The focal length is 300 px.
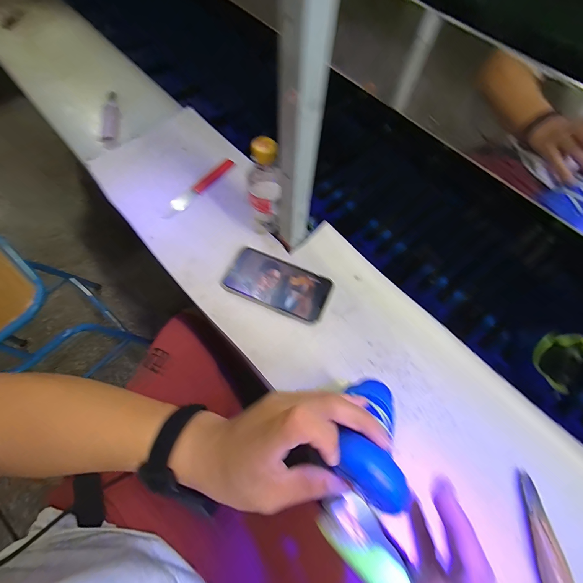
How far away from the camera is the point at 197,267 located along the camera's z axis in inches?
18.59

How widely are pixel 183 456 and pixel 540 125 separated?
67.3 centimetres

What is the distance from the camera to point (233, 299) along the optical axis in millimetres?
448

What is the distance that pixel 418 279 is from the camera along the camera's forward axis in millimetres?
569

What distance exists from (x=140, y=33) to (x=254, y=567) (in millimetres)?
1181

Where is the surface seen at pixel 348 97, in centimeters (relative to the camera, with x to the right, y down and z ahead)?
(13.2, -44.6, 68.1)

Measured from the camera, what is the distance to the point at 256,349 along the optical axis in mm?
424

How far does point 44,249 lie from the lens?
138.3cm

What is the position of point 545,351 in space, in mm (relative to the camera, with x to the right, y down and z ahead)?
(391, 92, 456)

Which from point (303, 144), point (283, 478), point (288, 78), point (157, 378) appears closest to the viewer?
point (283, 478)

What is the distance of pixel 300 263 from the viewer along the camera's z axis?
0.48 metres

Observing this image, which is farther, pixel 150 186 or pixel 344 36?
pixel 150 186

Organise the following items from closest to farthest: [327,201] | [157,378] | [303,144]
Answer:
[303,144], [157,378], [327,201]

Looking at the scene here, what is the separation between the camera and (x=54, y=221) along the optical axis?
1432 millimetres

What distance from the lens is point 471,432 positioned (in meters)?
0.39

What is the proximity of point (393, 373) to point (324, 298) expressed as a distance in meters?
0.15

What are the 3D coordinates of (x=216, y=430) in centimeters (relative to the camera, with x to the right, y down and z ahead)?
(-6.4, 12.0, 25.5)

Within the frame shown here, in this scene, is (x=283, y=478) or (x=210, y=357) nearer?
(x=283, y=478)

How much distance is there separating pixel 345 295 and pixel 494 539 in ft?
1.12

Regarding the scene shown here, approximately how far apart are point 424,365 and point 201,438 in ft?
1.05

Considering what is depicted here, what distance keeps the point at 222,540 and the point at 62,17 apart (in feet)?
4.08

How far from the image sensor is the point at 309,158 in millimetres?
339

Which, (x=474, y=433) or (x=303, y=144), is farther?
(x=474, y=433)
